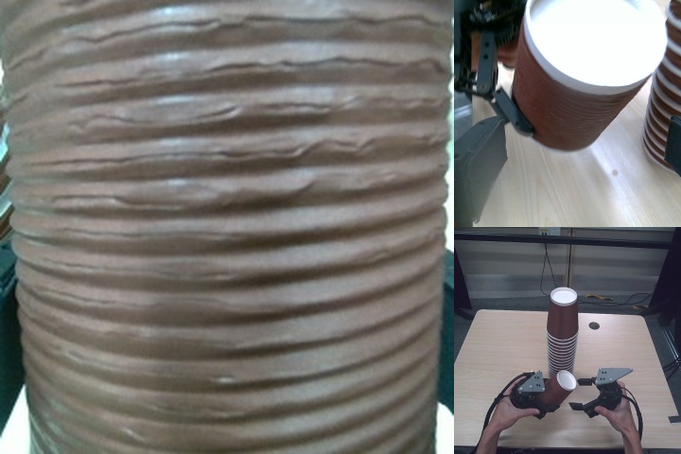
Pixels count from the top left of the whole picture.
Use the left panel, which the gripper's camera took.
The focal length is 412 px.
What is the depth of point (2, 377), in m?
0.071
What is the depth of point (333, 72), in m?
0.049
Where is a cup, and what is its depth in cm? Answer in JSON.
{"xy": [227, 235], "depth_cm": 5.0}
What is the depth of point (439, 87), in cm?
5.9
